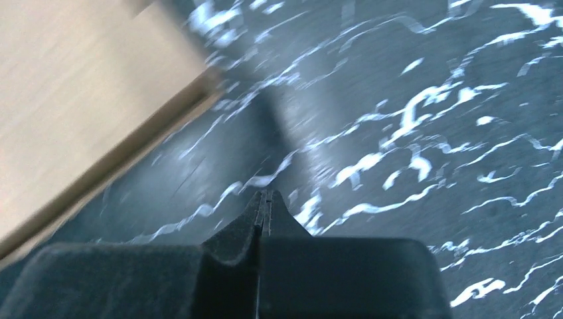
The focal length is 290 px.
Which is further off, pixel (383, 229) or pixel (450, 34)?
pixel (383, 229)
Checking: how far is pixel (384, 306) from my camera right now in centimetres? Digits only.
2.9
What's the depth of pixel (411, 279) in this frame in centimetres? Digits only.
3.1
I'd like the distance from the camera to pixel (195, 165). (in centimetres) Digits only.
17.2
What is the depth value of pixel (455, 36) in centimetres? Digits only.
16.5
